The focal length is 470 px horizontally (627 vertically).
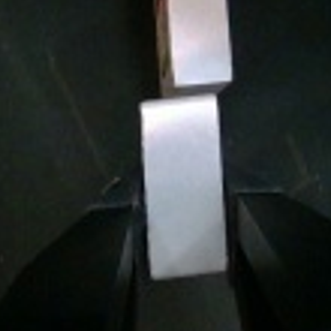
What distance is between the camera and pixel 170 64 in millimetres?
165

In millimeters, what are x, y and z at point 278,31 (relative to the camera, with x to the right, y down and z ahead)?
(49, -43, 203)

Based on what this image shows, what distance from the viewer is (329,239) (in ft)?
0.309

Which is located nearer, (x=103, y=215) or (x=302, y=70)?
(x=103, y=215)

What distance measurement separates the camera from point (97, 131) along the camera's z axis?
191 mm

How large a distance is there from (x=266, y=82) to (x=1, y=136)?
111mm

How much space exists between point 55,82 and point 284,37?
9.8 centimetres

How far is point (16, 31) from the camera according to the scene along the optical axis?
0.623 ft

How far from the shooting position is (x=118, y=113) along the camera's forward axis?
0.633 feet

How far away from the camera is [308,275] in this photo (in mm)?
84

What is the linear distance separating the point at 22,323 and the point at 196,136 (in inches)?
2.54

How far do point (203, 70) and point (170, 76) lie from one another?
0.50 inches

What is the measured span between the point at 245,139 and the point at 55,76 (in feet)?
0.265

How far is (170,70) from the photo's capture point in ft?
0.546

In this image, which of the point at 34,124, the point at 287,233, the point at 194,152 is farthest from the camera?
the point at 34,124

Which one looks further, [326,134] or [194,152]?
[326,134]

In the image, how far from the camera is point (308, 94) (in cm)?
20.3

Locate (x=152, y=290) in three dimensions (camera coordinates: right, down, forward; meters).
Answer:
(-0.005, 0.038, 0.193)

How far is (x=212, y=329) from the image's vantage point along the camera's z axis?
19.5 centimetres

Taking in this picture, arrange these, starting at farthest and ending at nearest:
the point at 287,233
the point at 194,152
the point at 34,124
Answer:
the point at 34,124 → the point at 194,152 → the point at 287,233

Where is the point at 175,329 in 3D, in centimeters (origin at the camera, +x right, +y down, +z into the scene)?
(0.4, 4.9, 19.4)

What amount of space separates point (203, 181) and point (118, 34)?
8.7 centimetres

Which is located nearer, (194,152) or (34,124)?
(194,152)
